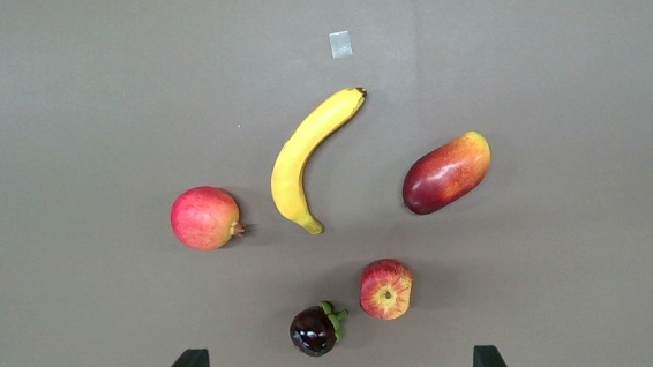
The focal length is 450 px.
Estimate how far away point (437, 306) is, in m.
0.592
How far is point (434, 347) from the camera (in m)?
0.601
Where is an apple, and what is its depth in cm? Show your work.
Location: (385, 278)
Opposite edges: (383, 319), (388, 259)
Size in pixels = sqrt((388 - 383)**2 + (319 - 259)**2) = 60 px
Physical size ~ 7.0 cm
Depth = focal length * physical size / size in pixels = 450 * 7.0 / 60 = 52.5 cm
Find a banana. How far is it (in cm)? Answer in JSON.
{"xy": [342, 105], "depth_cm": 52.4}
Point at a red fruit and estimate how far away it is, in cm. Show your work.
Location: (203, 218)
Opposite edges: (174, 233), (235, 203)
Size in pixels = sqrt((235 - 174)**2 + (233 - 203)**2) = 68 px
Physical size ~ 7.7 cm
Depth = focal length * physical size / size in pixels = 450 * 7.7 / 68 = 51.0 cm
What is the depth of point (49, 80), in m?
0.555
